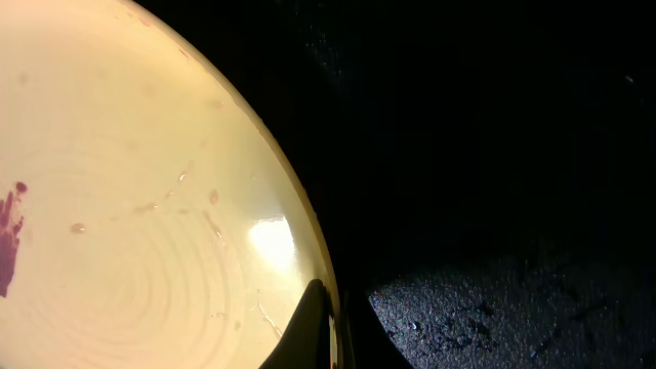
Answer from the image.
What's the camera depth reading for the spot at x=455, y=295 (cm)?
9.0 centimeters
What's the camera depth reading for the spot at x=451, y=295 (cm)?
9.1 centimeters
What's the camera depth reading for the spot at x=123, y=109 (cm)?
9.3 centimeters
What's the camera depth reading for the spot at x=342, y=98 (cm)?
8.4 centimeters
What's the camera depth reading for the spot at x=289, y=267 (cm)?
9.4 centimeters
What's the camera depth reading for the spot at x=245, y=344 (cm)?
10.5 centimeters
